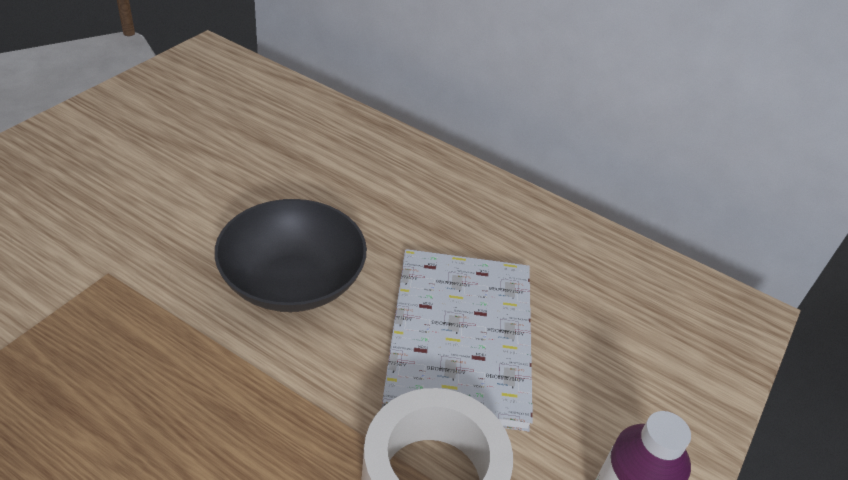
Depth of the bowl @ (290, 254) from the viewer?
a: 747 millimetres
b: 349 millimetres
a

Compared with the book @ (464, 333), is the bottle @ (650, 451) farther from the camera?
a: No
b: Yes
a

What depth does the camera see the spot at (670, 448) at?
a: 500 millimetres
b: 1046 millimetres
a

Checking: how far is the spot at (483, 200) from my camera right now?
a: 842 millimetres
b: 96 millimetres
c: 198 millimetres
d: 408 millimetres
a

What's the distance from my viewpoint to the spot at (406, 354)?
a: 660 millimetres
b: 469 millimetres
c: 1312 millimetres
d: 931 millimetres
a

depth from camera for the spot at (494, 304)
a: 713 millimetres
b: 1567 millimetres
a

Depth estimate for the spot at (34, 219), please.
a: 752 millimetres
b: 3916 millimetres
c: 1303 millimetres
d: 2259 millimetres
a

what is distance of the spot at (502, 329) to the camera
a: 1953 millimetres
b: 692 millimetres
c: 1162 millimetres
b

